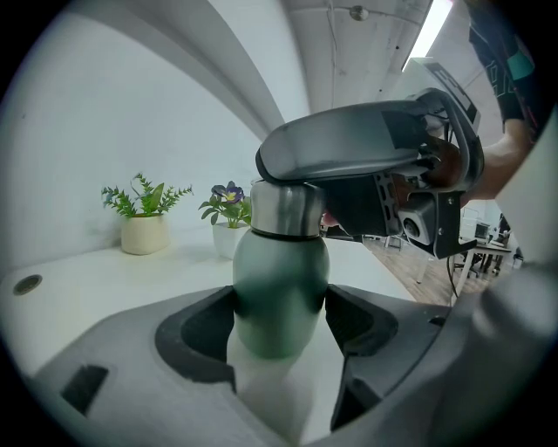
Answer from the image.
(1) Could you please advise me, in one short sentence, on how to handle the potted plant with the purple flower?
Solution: Please hold it gently by its pot, keeping clear of the petals and leaves.
(2) How far away from the viewer does the green travel cup at (280, 280) sit, in inches? Digits only.
Solution: 2.5
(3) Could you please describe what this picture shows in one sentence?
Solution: A gripper's dark-tipped fingers are around a green bottle with a metallic top on a white surface, while a person's arm and a grey device reach in from the right and two small potted plants stand behind.
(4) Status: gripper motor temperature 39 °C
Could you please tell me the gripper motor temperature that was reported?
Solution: The reported gripper motor temperature is 39 °C.
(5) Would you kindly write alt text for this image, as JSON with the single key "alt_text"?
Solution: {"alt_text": "Fisheye view of a gripper around a green container with a silver top, with two potted plants on a white surface behind it"}
